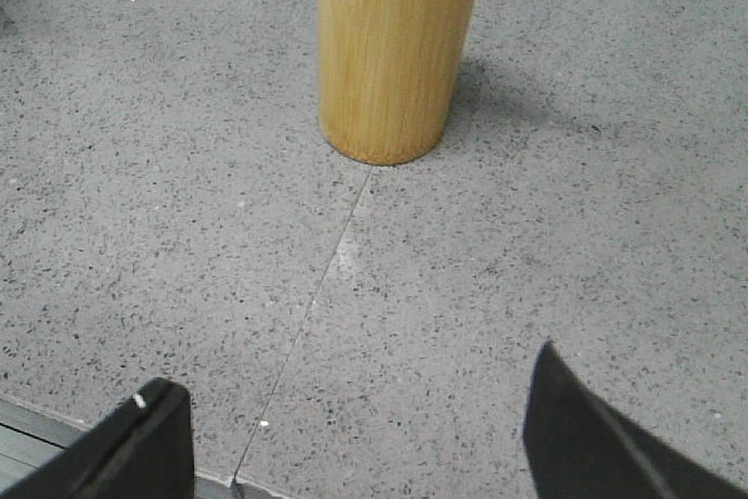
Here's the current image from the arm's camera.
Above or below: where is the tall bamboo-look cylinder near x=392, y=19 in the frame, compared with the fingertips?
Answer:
above
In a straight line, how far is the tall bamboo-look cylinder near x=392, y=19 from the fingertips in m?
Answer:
0.222 m
